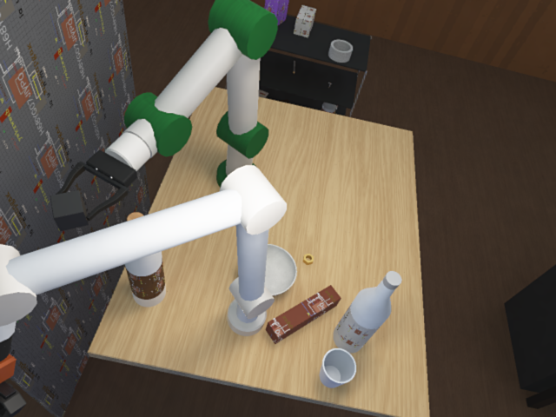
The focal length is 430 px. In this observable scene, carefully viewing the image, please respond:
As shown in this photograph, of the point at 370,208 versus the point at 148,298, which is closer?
the point at 148,298

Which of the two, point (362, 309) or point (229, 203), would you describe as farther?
point (362, 309)

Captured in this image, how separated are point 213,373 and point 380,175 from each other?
0.798m

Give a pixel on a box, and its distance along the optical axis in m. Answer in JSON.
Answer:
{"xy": [302, 314], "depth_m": 1.000}

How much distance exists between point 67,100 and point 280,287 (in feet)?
2.441

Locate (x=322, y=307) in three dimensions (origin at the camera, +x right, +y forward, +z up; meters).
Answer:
(0.106, 1.017, -0.235)

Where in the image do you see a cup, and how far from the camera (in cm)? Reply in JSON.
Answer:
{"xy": [337, 367], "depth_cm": 97.5}

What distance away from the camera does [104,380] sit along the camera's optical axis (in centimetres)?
169.9

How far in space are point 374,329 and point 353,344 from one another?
0.298 feet

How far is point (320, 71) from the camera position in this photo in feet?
6.971

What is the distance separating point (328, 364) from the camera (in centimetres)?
97.5

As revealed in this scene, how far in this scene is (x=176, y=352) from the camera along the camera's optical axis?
0.950 metres

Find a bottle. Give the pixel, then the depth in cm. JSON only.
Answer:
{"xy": [366, 314], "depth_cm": 86.0}

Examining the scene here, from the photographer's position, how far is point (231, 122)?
3.487 feet

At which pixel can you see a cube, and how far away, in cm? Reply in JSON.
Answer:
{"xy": [69, 210], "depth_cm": 74.0}

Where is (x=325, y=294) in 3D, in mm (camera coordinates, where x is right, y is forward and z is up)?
(115, 1040, -207)

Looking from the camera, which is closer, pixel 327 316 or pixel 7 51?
pixel 7 51

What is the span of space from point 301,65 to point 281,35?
0.261m

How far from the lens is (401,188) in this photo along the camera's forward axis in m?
1.360

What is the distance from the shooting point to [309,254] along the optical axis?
1.140m

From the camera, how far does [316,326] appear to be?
1.036 m
